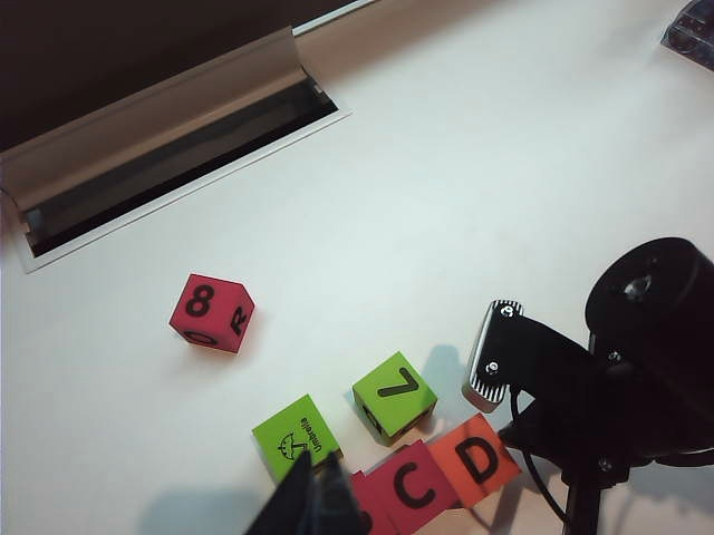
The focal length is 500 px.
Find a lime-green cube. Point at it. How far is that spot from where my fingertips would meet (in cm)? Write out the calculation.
Where the fingertips would meet: at (317, 471), depth ~ 9.5 cm
Lime-green cube: at (393, 395), depth ~ 40.7 cm
Ahead = object depth - fingertip depth = 40.7 - 9.5 = 31.2 cm
Right of the fingertips ~ 3.1 cm
Down from the fingertips ~ 6.4 cm
Total distance = sqrt(ahead**2 + right**2 + down**2) = sqrt(31.2**2 + 3.1**2 + 6.4**2) = 32.0 cm
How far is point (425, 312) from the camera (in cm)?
49.3
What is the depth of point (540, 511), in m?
0.410
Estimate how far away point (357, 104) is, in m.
0.623
